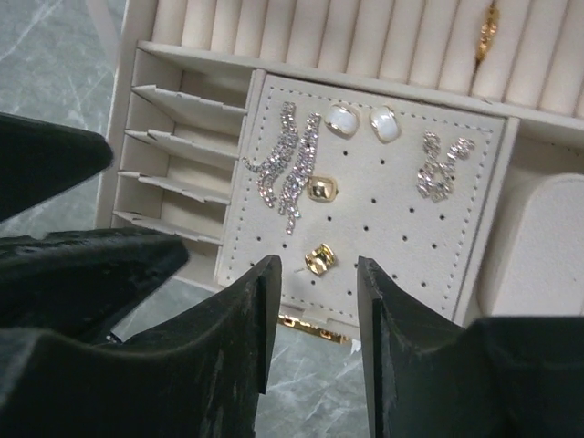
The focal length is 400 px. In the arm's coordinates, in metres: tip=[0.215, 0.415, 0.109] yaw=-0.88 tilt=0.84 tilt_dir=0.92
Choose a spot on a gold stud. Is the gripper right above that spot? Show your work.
Gold stud: pixel (319, 260)
Going straight down, the gripper lands at: (331, 258)
Offset right in the picture: about -0.005 m
Offset up in the picture: about -0.001 m
Picture right, in the arm's axes = (cos(yaw), sin(yaw)) = (cos(-0.88), sin(-0.88)) = (0.637, -0.771)
Picture up, in the arm's axes = (-sin(yaw), cos(yaw)) = (0.771, 0.637)
Move = offset right * picture right + offset up * picture up = -0.005 * (0.637, -0.771) + (-0.001) * (0.771, 0.637) = (-0.004, 0.003) m
New position = tip + move = (0.215, 0.415) + (-0.004, 0.003) = (0.211, 0.418) m
Distance to move = sqrt((-0.004)^2 + 0.003^2) = 0.005 m
Lined up (within 0.02 m)? 0.005 < 0.02, so yes
